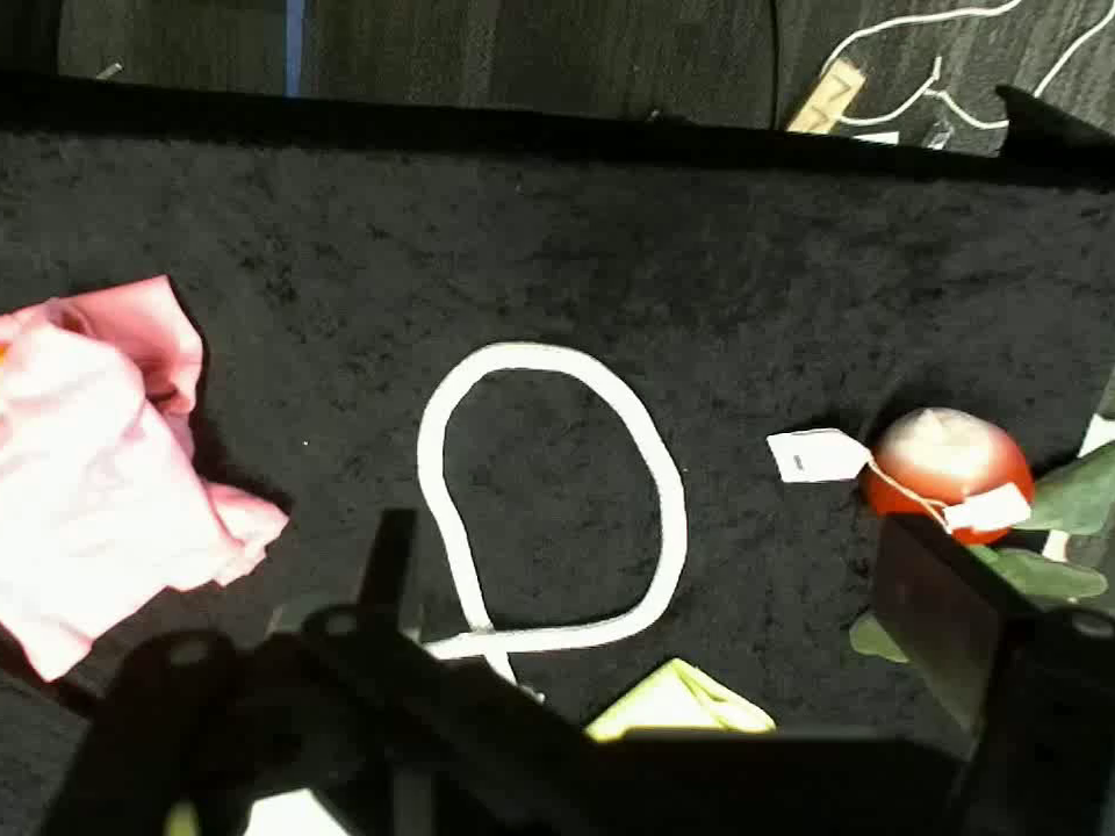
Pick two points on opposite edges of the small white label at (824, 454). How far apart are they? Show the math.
Actual size ~ 5.0 cm
Endpoints: (775, 458), (869, 452)
Size in the image = sqrt((869 - 775)**2 + (458 - 452)**2) = 94 px
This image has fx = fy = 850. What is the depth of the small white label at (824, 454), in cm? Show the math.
Depth = focal length * actual size / size in the image = 850 * 5.0 / 94 = 45.2 cm
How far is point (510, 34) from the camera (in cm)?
131.9
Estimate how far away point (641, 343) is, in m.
0.463
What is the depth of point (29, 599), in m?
0.523
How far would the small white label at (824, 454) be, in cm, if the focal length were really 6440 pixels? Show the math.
Depth = focal length * actual size / size in the image = 6440 * 5.0 / 94 = 342.6 cm
